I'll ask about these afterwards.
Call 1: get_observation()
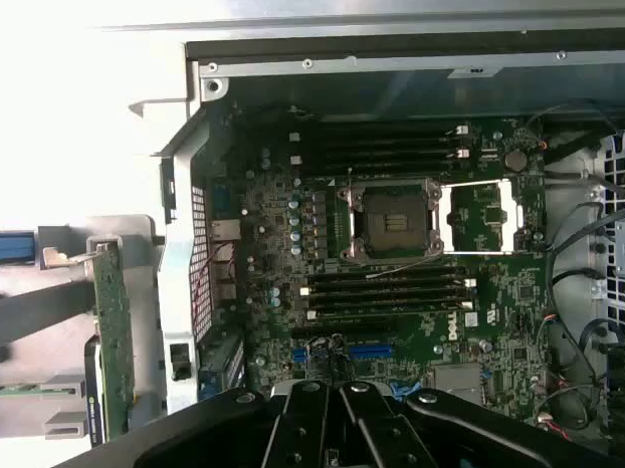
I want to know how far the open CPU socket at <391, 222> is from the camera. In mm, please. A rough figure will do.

360 mm

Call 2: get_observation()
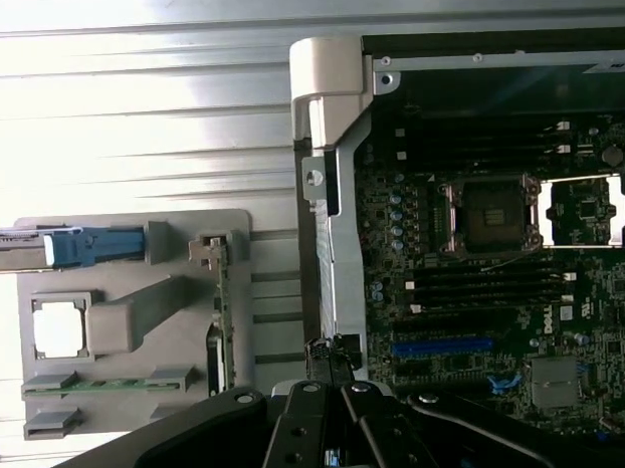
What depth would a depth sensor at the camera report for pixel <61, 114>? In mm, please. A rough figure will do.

369 mm

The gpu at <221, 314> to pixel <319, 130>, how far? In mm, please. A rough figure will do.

157 mm

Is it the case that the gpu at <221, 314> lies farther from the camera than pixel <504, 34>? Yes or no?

yes

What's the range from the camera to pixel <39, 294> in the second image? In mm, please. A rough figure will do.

354 mm

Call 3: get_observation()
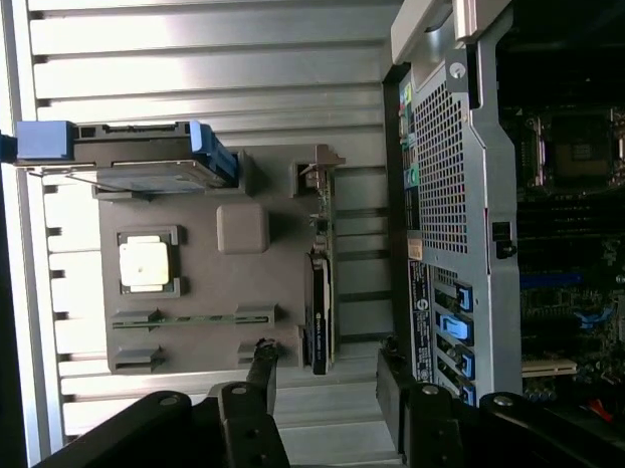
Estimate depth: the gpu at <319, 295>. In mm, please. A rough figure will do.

294 mm

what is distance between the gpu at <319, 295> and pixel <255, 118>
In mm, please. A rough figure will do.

182 mm

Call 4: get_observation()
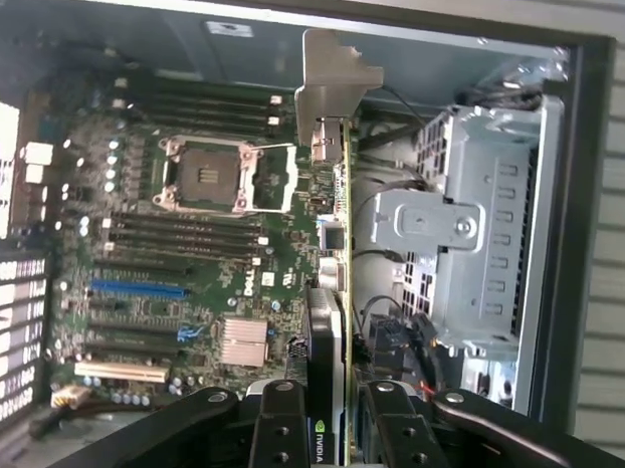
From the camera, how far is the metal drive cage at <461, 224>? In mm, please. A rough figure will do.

319 mm

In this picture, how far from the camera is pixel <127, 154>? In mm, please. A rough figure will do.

385 mm

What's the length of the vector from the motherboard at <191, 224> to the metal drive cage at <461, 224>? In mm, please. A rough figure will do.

248 mm

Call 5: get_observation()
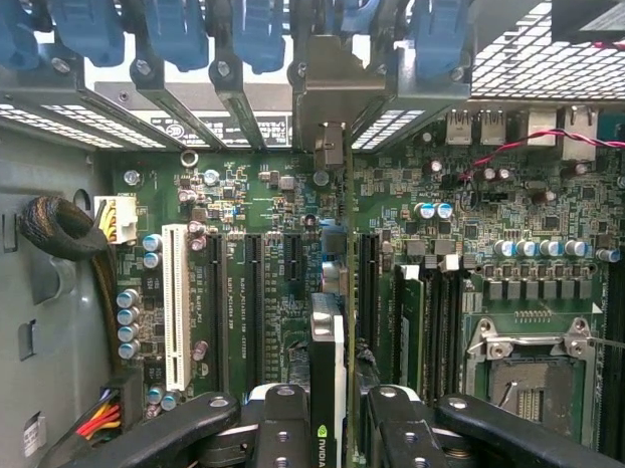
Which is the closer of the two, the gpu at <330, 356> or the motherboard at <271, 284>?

the gpu

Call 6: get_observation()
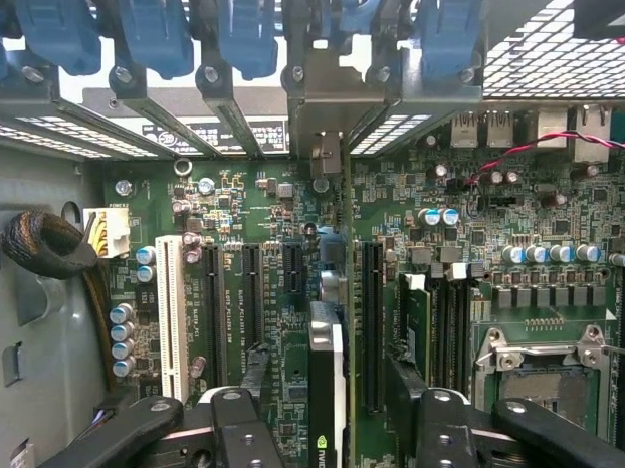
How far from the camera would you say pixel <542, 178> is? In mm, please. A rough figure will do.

209 mm

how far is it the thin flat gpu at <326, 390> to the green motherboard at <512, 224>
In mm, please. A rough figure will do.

138 mm

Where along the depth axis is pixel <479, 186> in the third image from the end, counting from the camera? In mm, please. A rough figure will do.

319 mm

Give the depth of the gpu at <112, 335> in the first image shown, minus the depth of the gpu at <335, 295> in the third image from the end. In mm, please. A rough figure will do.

153 mm

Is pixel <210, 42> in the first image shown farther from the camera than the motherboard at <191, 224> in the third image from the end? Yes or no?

no

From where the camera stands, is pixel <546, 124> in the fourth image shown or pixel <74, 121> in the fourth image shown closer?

pixel <546, 124> in the fourth image shown

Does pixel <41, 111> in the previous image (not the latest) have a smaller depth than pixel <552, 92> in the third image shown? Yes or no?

yes

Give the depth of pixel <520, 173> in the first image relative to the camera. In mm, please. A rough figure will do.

365 mm

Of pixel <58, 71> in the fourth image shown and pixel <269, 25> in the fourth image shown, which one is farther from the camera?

pixel <58, 71> in the fourth image shown

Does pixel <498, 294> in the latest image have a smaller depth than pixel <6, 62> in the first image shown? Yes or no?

yes

